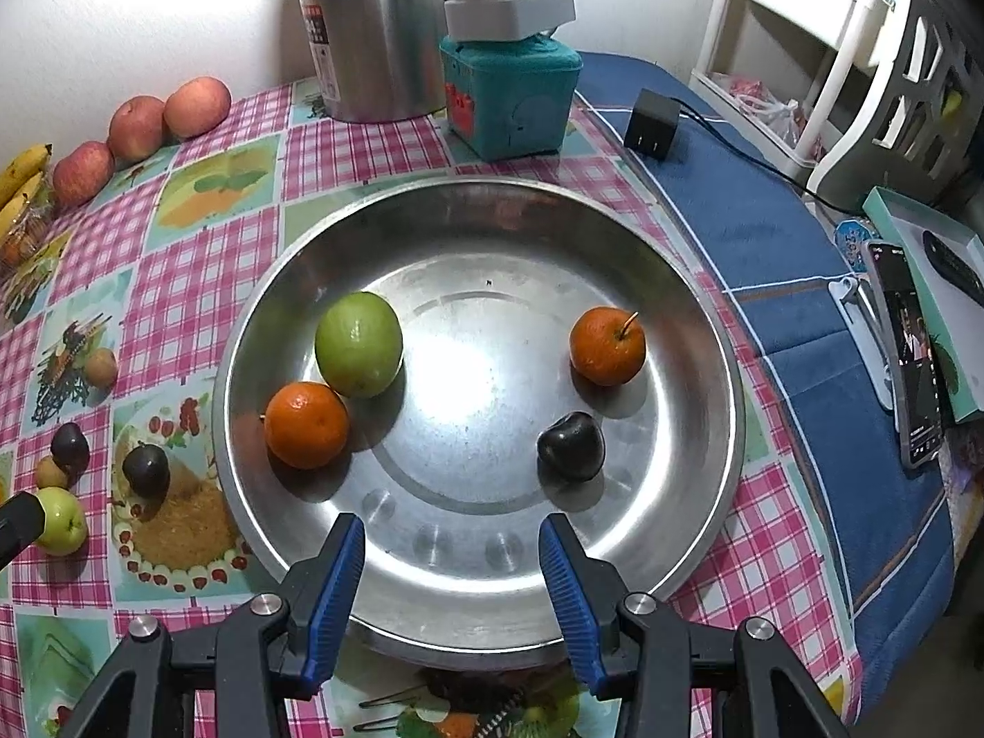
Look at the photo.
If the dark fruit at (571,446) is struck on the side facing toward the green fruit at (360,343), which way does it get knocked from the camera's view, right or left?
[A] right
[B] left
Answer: A
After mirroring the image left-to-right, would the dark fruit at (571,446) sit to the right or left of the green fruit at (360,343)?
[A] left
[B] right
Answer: A
